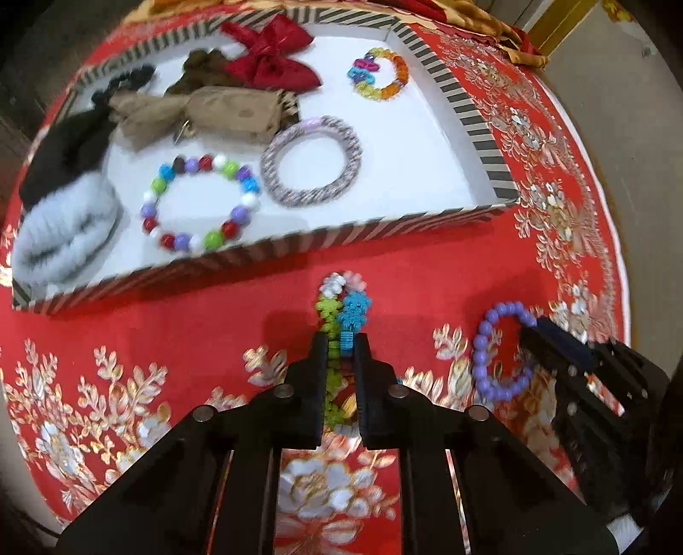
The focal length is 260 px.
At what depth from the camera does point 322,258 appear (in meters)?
0.14

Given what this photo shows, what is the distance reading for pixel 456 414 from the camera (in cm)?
7.0

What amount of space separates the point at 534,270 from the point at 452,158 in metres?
0.11

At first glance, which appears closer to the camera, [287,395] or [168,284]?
[287,395]

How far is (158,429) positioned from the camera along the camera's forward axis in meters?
0.10

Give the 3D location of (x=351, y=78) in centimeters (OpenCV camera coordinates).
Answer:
(1.0, -16.0, 16.5)

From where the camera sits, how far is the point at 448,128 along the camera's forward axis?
0.538ft

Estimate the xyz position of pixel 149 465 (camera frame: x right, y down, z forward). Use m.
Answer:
(-0.048, 0.048, 0.041)

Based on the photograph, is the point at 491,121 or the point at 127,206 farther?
the point at 491,121

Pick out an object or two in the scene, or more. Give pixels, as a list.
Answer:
- multicoloured flower-bead bracelet [347,305]

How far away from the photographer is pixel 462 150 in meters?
0.16

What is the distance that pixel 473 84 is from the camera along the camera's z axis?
207mm

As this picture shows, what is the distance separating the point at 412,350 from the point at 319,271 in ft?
0.22

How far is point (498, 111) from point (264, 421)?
1.077 feet

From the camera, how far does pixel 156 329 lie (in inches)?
4.52

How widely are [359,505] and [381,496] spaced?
1.5cm

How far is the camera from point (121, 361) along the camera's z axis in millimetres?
107

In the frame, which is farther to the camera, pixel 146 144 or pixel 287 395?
pixel 146 144
